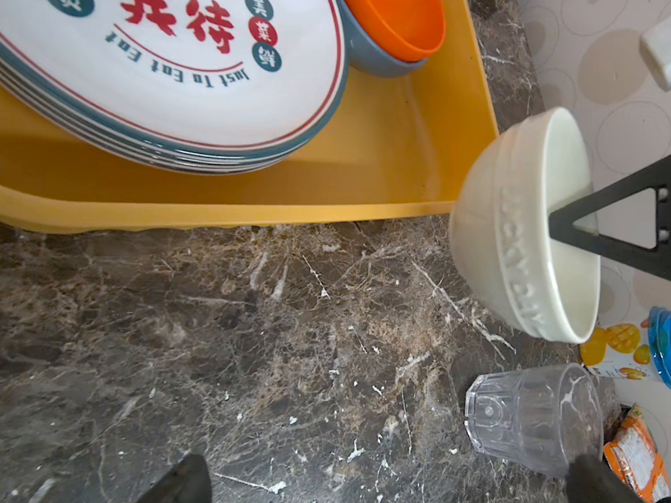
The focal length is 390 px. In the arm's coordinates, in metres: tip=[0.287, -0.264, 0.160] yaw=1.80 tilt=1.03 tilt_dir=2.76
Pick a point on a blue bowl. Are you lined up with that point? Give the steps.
Blue bowl: at (368, 58)
Going straight down, the gripper lands at: (179, 438)
Offset right in the picture ≈ 0.084 m
Offset up in the picture ≈ 0.245 m
Picture right, in the arm's axes = (cos(yaw), sin(yaw)) = (cos(1.80), sin(1.80)) = (-0.227, 0.974)
Picture up, in the arm's axes = (-sin(yaw), cos(yaw)) = (-0.974, -0.227)
Move = offset right · picture right + offset up · picture up = 0.084 · (-0.227, 0.974) + 0.245 · (-0.974, -0.227) = (-0.258, 0.026) m
Goal = tip + move = (0.287, -0.264) + (-0.258, 0.026) = (0.029, -0.238) m
Length of the move = √((-0.258)² + 0.026²) = 0.259 m
Lined up (within 0.02 m)? 0.259 ≥ 0.02, so no
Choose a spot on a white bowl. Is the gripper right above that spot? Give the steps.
White bowl: at (531, 276)
Going straight down, the gripper lands at: (179, 438)
Offset right in the picture ≈ 0.093 m
Offset up in the picture ≈ 0.066 m
Picture right, in the arm's axes = (cos(yaw), sin(yaw)) = (cos(1.80), sin(1.80)) = (-0.227, 0.974)
Picture up, in the arm's axes = (-sin(yaw), cos(yaw)) = (-0.974, -0.227)
Move = offset right · picture right + offset up · picture up = 0.093 · (-0.227, 0.974) + 0.066 · (-0.974, -0.227) = (-0.085, 0.076) m
Goal = tip + move = (0.287, -0.264) + (-0.085, 0.076) = (0.202, -0.188) m
Length of the move = √((-0.085)² + 0.076²) = 0.114 m
Lined up (within 0.02 m)? 0.114 ≥ 0.02, so no
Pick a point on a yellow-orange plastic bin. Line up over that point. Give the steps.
Yellow-orange plastic bin: at (395, 150)
Going straight down, the gripper lands at: (179, 438)
Offset right in the picture ≈ 0.146 m
Offset up in the picture ≈ 0.212 m
Picture right, in the arm's axes = (cos(yaw), sin(yaw)) = (cos(1.80), sin(1.80)) = (-0.227, 0.974)
Picture up, in the arm's axes = (-sin(yaw), cos(yaw)) = (-0.974, -0.227)
Move = offset right · picture right + offset up · picture up = 0.146 · (-0.227, 0.974) + 0.212 · (-0.974, -0.227) = (-0.240, 0.094) m
Goal = tip + move = (0.287, -0.264) + (-0.240, 0.094) = (0.047, -0.170) m
Length of the move = √((-0.240)² + 0.094²) = 0.258 m
Lined up already (within 0.02 m)? 0.258 ≥ 0.02, so no
